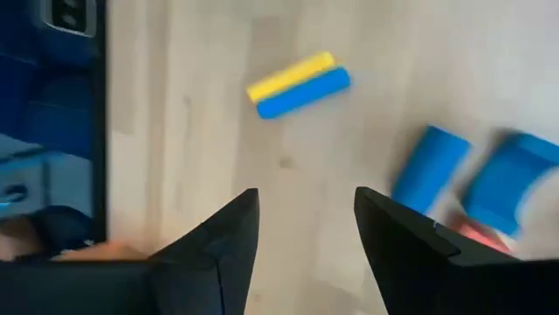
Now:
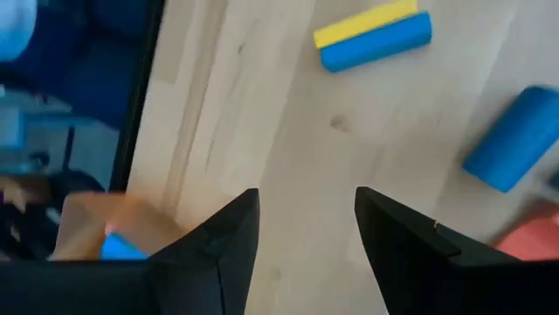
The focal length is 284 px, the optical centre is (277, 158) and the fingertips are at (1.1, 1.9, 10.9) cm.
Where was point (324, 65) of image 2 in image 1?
[261, 116]
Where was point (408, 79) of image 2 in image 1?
[337, 121]
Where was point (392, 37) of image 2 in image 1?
[315, 91]
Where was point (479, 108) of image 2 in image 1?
[397, 143]
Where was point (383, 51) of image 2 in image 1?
[310, 99]
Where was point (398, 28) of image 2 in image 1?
[321, 81]
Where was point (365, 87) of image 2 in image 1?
[302, 129]
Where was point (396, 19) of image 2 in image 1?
[318, 73]
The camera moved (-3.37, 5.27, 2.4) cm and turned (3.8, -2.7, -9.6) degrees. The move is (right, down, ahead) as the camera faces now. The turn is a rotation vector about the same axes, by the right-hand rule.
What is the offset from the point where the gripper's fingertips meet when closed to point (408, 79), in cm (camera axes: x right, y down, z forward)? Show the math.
Match in image 1: (337, 121)
Lens distortion: small
Without the rotation = (337, 121) rotated by (-3.8, 2.7, 9.6) degrees = (355, 151)
Shift in y = 151 - 79 = 72 px
Pixels from centre = 151 - 158 = -7 px
Depth = (focal length * move down - pixels from centre * move ahead) / shift = (284 * 5.27 - (-7) * 2.4) / 72 = (1496.68 - (-16.8)) / 72 = 1513.48 / 72 = 21.0 cm
Right of the camera = (x - centre x) * depth / focal length = (408 - 277) * 21.0 / 284 = 9.7 cm
Down from the camera = (y - centre y) * depth / focal length = (79 - 158) * 21.0 / 284 = -5.8 cm
Offset = (right, down, depth) - fingertips = (9.7, -5.8, 21.0) - (1.1, 1.9, 10.9) = (8.6, -7.7, 10.1) cm
If I closed now, would that point be between the fingertips? no
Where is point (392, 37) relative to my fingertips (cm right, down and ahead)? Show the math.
Match in image 1: (315, 91)
Lens distortion: small
Without the rotation = (315, 91) rotated by (-3.8, 2.7, 9.6) degrees = (337, 118)
Shift in y = 118 - 37 = 81 px
Pixels from centre = 118 - 158 = -40 px
Depth = (focal length * move down - pixels from centre * move ahead) / shift = (284 * 5.27 - (-40) * 2.4) / 81 = (1496.68 - (-96)) / 81 = 1592.68 / 81 = 19.7 cm
Right of the camera = (x - centre x) * depth / focal length = (392 - 277) * 19.7 / 284 = 8.0 cm
Down from the camera = (y - centre y) * depth / focal length = (37 - 158) * 19.7 / 284 = -8.4 cm
Offset = (right, down, depth) - fingertips = (8.0, -8.4, 19.7) - (1.1, 1.9, 10.9) = (6.9, -10.3, 8.8) cm
If I closed now, would that point be between the fingertips? no
